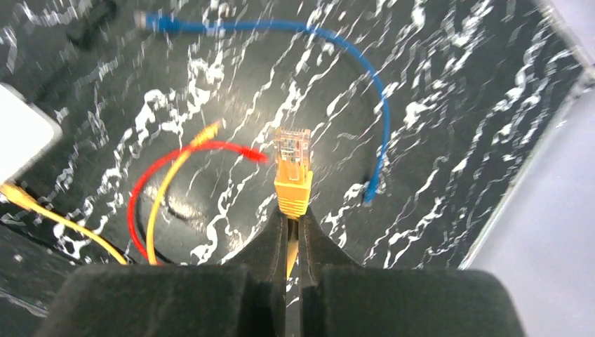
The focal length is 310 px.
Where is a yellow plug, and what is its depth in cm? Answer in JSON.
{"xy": [292, 140], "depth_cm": 10.0}
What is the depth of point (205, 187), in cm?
38.6
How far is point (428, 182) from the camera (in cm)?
47.9
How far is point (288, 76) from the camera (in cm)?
40.0
